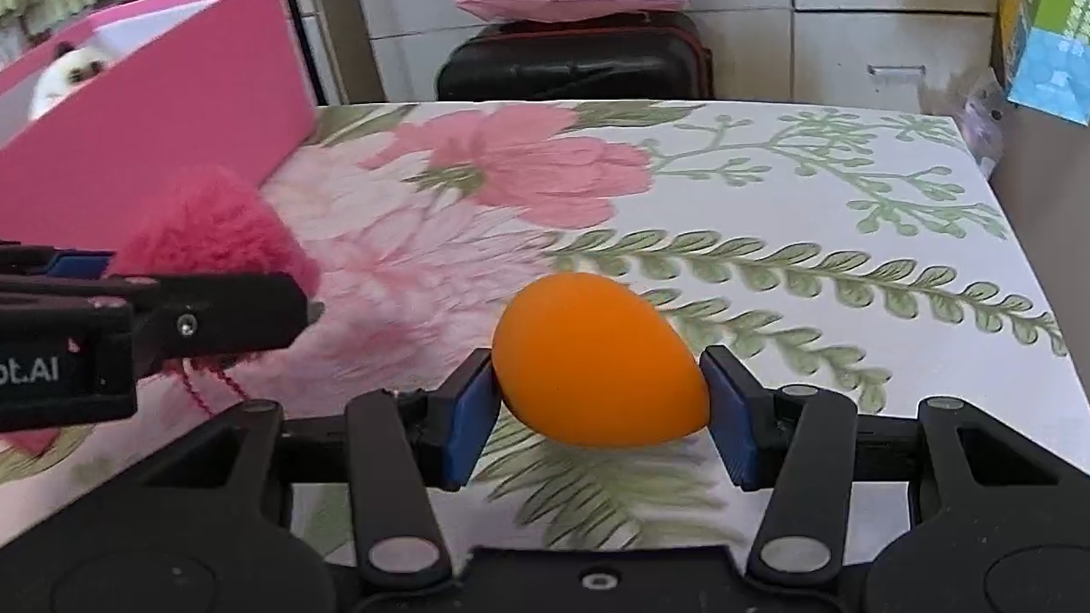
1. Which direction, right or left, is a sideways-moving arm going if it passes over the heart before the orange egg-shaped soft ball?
Right.
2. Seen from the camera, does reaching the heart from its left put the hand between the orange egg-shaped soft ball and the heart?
No.
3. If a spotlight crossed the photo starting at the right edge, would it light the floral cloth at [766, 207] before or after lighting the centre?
Before.
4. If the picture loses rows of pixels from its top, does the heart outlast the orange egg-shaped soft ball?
No.
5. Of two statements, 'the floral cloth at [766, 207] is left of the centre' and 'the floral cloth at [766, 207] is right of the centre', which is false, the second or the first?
The first.
